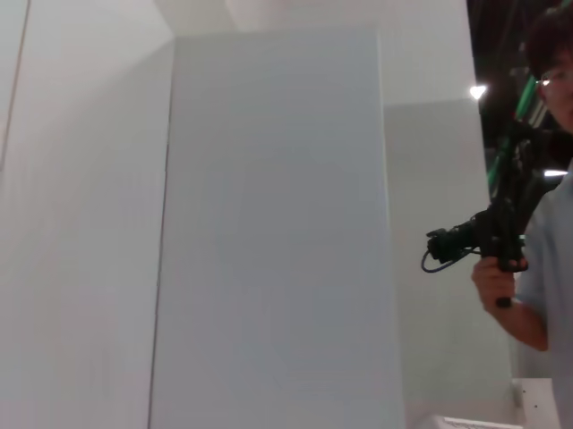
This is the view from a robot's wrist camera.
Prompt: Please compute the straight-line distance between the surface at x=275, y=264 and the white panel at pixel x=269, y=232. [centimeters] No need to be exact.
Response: Roughly 5 centimeters

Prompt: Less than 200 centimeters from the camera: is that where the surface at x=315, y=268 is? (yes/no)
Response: Yes

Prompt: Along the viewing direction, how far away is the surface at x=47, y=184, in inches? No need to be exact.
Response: Roughly 24 inches

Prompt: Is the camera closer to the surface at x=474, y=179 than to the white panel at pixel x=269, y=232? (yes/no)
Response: No

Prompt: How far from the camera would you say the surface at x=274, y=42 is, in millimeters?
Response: Roughly 1017 millimeters

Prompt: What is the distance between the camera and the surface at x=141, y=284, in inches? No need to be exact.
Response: Roughly 32 inches

